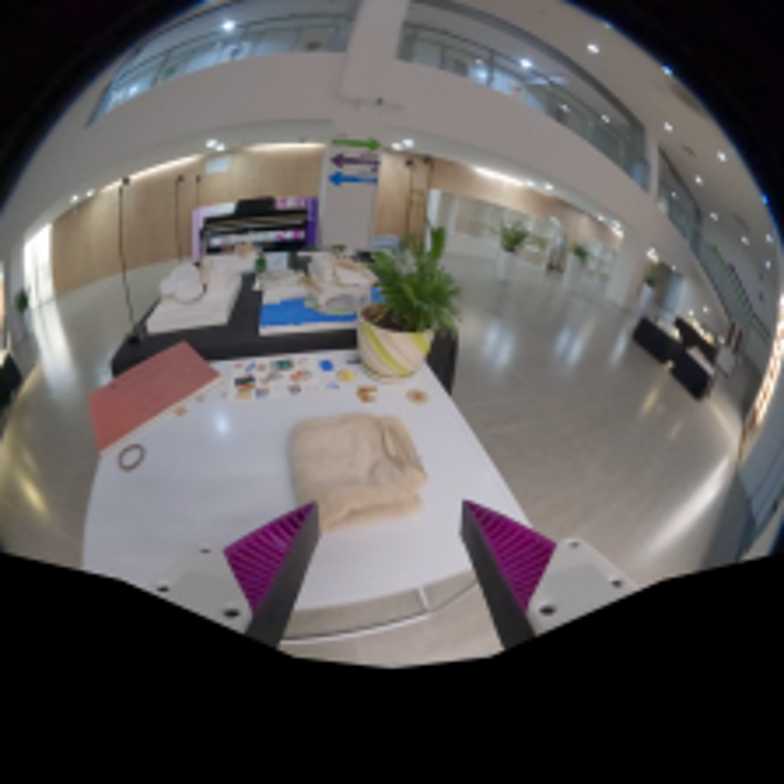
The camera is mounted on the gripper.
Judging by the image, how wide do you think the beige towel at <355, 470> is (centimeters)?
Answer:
20.5 cm.
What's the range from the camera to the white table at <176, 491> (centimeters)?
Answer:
40.7 cm.
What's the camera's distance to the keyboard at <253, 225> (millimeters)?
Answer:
3025 mm.
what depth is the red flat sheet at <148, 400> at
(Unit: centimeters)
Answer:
54.2 cm.
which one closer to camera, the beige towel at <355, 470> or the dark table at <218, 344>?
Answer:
The beige towel.
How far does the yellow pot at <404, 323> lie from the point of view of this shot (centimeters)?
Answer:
69.5 cm.
